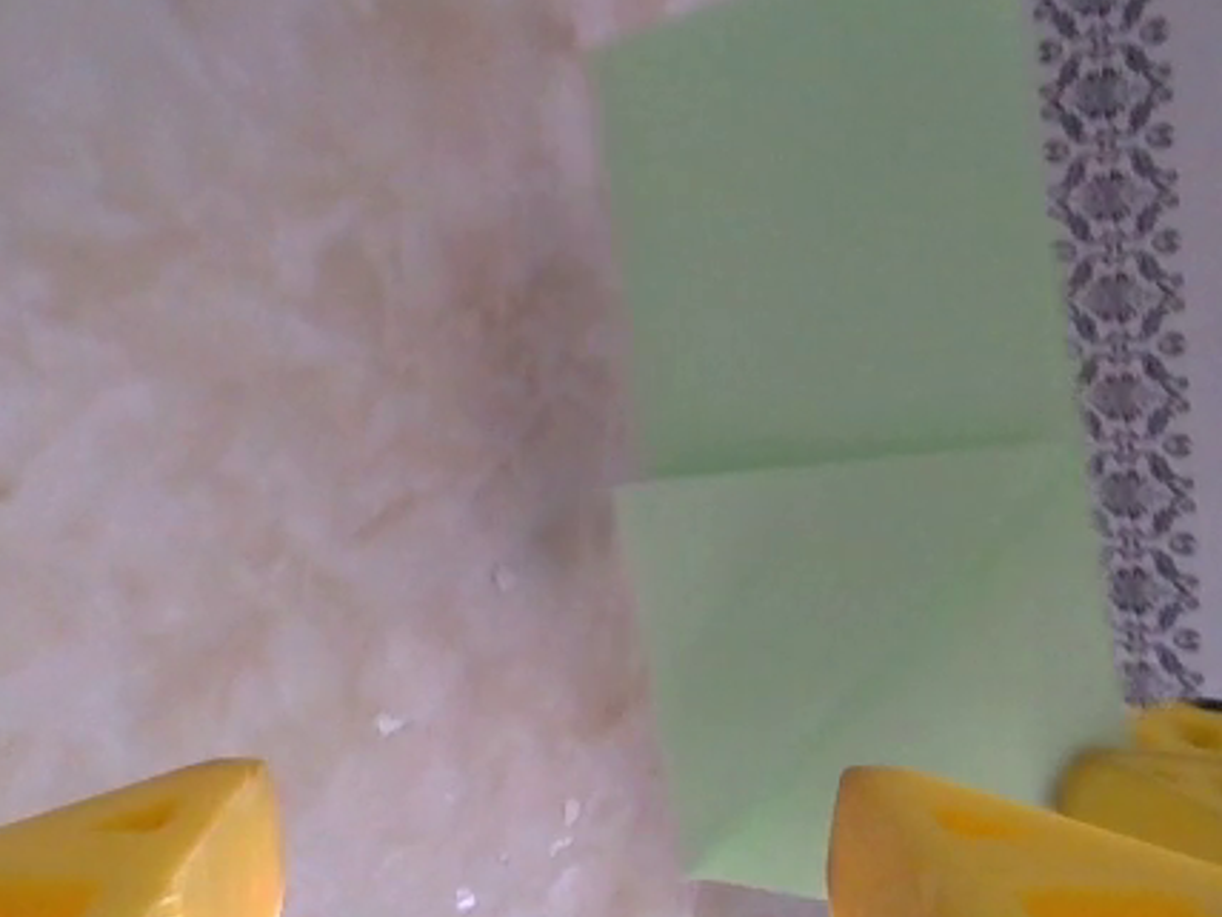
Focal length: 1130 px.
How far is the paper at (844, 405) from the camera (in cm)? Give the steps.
Actual size ≈ 8.8 cm
Opposite edges: (641, 433), (1071, 375)
Size in the image = √((1071 - 641)² + (433 - 375)²) = 434 px
Depth = focal length × actual size / size in the image = 1130 × 8.8 / 434 = 22.9 cm
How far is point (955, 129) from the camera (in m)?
0.213
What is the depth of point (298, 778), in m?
0.231
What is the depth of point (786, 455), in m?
0.237
